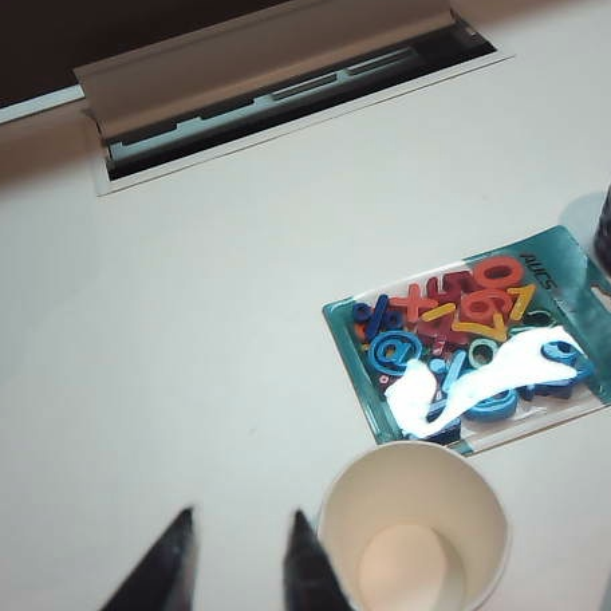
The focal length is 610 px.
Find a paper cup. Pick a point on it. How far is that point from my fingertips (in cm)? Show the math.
Where the fingertips would meet: pixel (241, 535), depth ≈ 9.5 cm
Paper cup: pixel (413, 523), depth ≈ 31.5 cm
Forward = object depth - fingertip depth = 31.5 - 9.5 = 22.0 cm
Right of the fingertips ≈ 6.7 cm
Down from the fingertips ≈ 8.2 cm
Straight-line distance = √(forward² + right² + down²) = √(22.0² + 6.7² + 8.2²) = 24.4 cm
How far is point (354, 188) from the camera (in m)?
0.484
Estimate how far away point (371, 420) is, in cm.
36.0
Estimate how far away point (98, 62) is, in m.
0.552
